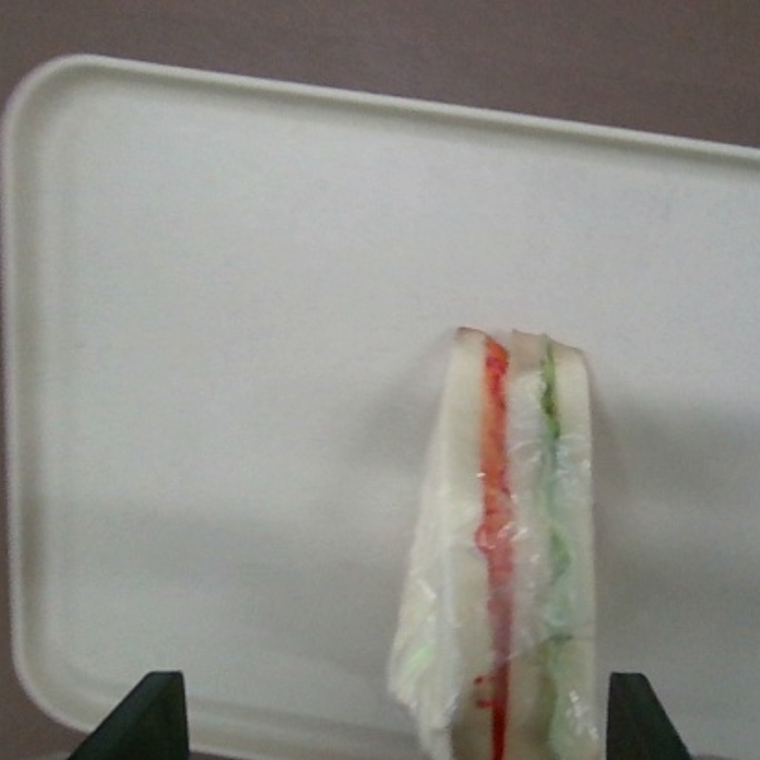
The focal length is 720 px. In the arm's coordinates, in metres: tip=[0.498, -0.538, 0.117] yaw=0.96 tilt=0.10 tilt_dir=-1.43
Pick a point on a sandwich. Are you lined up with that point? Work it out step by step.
Sandwich: pixel (505, 592)
Where the gripper would land: (432, 569)
Error right in the picture: about 0.024 m
Error up in the picture: about -0.004 m
Picture right, in the arm's axes = (cos(yaw), sin(yaw)) = (cos(0.96), sin(0.96)) = (0.574, 0.819)
Picture up, in the arm's axes = (-sin(yaw), cos(yaw)) = (-0.819, 0.574)
Move = error right * picture right + error up * picture up = 0.024 * (0.574, 0.819) + (-0.004) * (-0.819, 0.574) = (0.017, 0.017) m
Target = tip + move = (0.498, -0.538) + (0.017, 0.017) = (0.515, -0.521) m
Length of the move = sqrt(0.017^2 + 0.017^2) = 0.024 m
Lined up (within 0.02 m)? 0.024 >= 0.02, so no
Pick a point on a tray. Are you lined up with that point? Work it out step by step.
Tray: pixel (230, 370)
Where the gripper would land: (432, 569)
Error right in the picture: about -0.080 m
Error up in the picture: about 0.057 m
Picture right, in the arm's axes = (cos(yaw), sin(yaw)) = (cos(0.96), sin(0.96)) = (0.574, 0.819)
Picture up, in the arm's axes = (-sin(yaw), cos(yaw)) = (-0.819, 0.574)
Move = error right * picture right + error up * picture up = -0.080 * (0.574, 0.819) + 0.057 * (-0.819, 0.574) = (-0.093, -0.033) m
Target = tip + move = (0.498, -0.538) + (-0.093, -0.033) = (0.405, -0.571) m
Length of the move = sqrt((-0.093)^2 + (-0.033)^2) = 0.099 m
Lined up (within 0.02 m)? 0.099 >= 0.02, so no
